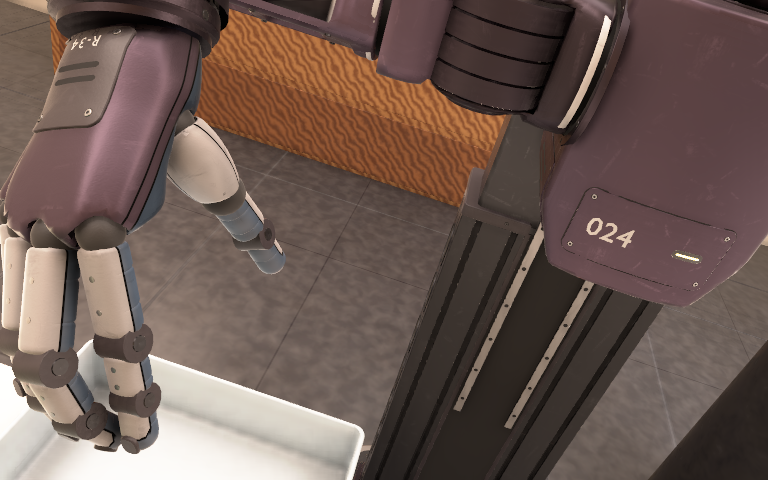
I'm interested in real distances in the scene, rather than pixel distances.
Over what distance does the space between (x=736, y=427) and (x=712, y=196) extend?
1.009 meters

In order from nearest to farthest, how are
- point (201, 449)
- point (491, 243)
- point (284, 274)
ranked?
1. point (201, 449)
2. point (491, 243)
3. point (284, 274)

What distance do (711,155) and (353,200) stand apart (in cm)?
205.1

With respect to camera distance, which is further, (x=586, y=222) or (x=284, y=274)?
(x=284, y=274)

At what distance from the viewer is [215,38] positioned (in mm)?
228

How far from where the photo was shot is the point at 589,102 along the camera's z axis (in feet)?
1.339

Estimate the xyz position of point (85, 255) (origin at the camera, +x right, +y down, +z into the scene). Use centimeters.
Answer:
(-9.2, 0.5, 18.0)

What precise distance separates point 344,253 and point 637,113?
68.44 inches

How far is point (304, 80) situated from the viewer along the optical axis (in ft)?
7.993

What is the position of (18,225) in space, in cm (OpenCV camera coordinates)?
(-11.7, -0.5, 18.6)

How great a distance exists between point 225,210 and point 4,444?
0.298 m

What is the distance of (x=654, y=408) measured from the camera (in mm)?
1844

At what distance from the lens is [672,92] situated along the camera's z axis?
0.397 m

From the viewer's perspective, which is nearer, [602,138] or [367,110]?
[602,138]

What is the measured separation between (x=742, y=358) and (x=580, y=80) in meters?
2.196

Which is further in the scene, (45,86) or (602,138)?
(45,86)

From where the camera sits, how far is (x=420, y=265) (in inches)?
85.32

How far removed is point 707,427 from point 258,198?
5.433ft

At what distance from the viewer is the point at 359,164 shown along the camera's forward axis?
2584 millimetres

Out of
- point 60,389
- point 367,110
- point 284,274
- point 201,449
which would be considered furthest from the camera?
point 367,110

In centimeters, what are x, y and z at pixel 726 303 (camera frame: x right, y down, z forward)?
(145.4, 27.0, 247.5)

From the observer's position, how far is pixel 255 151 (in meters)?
2.564

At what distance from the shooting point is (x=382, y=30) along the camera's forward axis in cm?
43.3
